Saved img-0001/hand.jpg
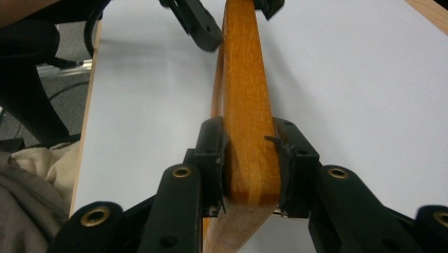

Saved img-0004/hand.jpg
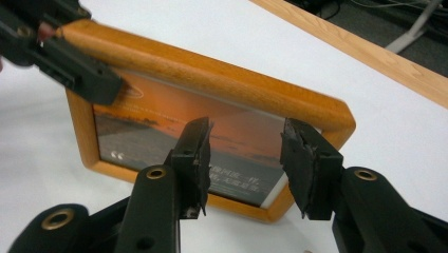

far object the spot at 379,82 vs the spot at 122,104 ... the spot at 379,82
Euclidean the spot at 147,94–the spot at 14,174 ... 20.6 centimetres
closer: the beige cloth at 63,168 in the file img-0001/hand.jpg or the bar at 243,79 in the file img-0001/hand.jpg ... the bar
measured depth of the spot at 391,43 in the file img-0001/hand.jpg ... 32.6 centimetres
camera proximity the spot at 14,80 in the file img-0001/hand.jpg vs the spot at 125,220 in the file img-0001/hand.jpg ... the spot at 125,220 in the file img-0001/hand.jpg
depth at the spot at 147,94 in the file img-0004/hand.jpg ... 13.6 centimetres
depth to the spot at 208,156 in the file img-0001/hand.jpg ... 7.3 centimetres
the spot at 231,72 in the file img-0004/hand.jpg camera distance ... 10.6 centimetres
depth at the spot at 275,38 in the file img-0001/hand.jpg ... 34.1 centimetres
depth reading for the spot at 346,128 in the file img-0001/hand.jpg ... 25.0 centimetres
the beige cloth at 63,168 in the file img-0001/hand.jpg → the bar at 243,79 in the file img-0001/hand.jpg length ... 29.2 centimetres
